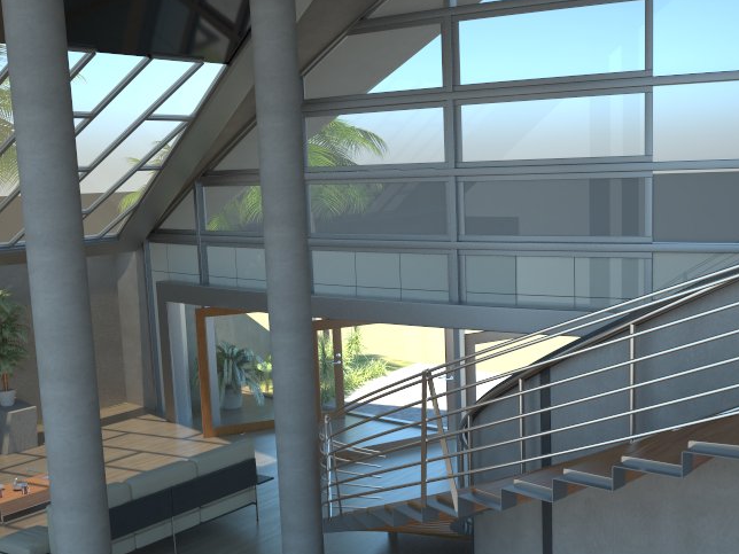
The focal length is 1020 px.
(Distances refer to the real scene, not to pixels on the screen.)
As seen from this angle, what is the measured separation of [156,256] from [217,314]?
2.18 meters

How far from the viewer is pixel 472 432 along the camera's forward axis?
26.3 ft

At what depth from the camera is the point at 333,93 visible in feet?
44.2

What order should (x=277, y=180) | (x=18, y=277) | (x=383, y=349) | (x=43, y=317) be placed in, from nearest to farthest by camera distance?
(x=43, y=317)
(x=277, y=180)
(x=383, y=349)
(x=18, y=277)

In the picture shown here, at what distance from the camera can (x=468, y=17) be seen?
1203cm

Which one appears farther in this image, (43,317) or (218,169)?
(218,169)

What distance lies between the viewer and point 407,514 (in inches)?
235

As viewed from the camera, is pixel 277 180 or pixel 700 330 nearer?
pixel 700 330

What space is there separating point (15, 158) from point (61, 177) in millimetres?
6049

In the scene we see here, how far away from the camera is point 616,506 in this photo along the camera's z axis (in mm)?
6258

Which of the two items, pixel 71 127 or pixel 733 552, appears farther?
pixel 71 127

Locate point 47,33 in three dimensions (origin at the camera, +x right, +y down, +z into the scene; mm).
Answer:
(-2080, -1570, 6882)

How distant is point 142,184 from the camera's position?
49.0 ft

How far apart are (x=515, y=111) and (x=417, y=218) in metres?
1.89

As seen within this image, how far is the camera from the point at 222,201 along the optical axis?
15.4 meters

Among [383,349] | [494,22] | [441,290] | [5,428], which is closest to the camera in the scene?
[494,22]

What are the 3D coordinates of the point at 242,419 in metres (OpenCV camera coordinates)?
(-1.94, 2.19, 15.67)

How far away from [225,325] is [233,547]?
5196 millimetres

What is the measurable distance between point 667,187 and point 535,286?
1.93m

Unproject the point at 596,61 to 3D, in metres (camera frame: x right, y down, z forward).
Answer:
(2.49, -2.36, 11.19)

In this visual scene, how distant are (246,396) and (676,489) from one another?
1048cm

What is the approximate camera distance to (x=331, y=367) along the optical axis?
13.7 meters

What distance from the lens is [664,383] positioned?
5.88 metres
